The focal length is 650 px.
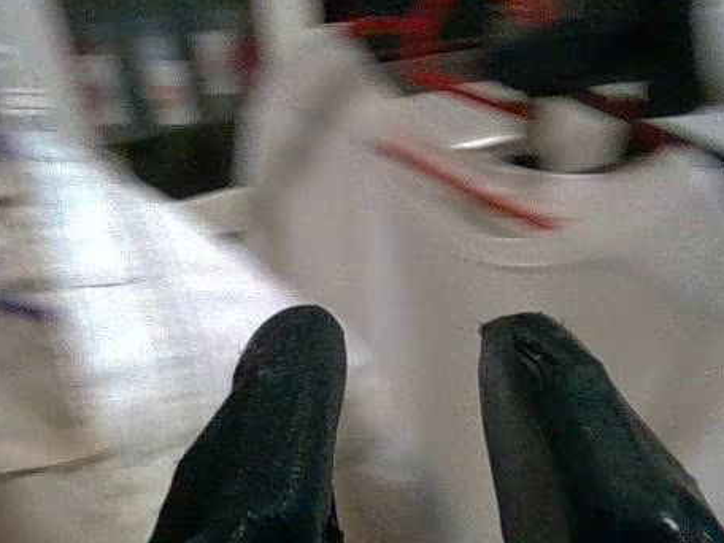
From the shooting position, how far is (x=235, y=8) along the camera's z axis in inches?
34.91

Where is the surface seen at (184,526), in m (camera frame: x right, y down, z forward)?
(-0.017, 0.025, 0.060)

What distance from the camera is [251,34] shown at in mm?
890

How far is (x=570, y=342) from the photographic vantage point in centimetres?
8.4

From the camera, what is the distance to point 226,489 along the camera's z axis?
0.201ft

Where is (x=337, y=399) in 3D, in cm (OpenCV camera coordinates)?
(-0.3, 1.6, 7.9)

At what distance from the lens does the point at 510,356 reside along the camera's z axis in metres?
0.09

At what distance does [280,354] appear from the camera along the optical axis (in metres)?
0.08

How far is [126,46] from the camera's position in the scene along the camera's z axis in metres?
0.88

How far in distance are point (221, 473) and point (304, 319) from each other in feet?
0.10

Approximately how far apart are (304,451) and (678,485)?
0.121ft

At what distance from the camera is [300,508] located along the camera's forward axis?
0.197 feet

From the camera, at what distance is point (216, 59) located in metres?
0.90

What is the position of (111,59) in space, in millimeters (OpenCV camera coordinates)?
(-346, -293, 882)

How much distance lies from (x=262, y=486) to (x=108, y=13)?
3.072 ft
